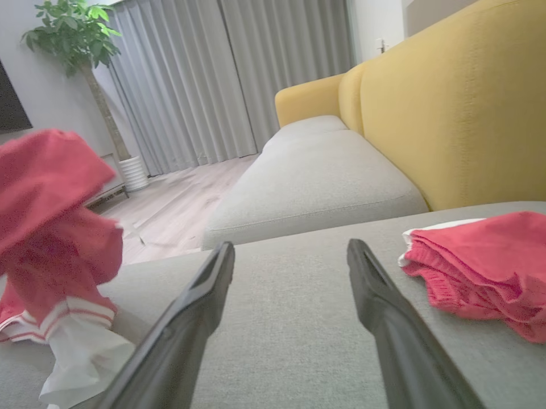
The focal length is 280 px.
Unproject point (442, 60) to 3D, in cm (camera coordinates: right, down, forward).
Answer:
(32.2, -27.5, 53.1)

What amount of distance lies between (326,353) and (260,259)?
0.196 meters

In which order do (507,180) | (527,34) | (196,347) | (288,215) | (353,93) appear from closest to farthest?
(196,347) < (527,34) < (507,180) < (288,215) < (353,93)

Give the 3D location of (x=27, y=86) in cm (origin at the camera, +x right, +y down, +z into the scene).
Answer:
(-223.9, -107.4, 264.7)

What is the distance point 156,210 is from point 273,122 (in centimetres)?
209.8

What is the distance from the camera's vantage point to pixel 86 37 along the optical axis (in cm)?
292.1

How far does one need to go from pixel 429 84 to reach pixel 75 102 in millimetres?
3688

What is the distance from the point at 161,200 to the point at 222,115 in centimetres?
172.0

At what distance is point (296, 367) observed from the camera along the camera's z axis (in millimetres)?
219

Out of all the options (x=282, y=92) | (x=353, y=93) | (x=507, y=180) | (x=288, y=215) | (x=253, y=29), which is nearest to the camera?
(x=507, y=180)

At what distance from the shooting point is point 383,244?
36.5cm

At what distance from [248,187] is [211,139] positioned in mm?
3319

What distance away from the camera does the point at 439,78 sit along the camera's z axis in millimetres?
536

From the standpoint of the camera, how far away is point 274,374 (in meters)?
0.217

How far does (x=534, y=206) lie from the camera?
0.395m

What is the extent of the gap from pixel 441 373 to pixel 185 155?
170.02 inches

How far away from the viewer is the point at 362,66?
5.146 feet

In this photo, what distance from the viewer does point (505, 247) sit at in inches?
9.05

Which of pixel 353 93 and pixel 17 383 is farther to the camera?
pixel 353 93

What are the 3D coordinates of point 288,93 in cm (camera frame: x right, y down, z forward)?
(15.7, -109.3, 284.6)

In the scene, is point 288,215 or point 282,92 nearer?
point 288,215

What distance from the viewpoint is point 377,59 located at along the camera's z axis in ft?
3.879

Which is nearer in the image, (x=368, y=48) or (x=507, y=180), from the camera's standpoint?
(x=507, y=180)
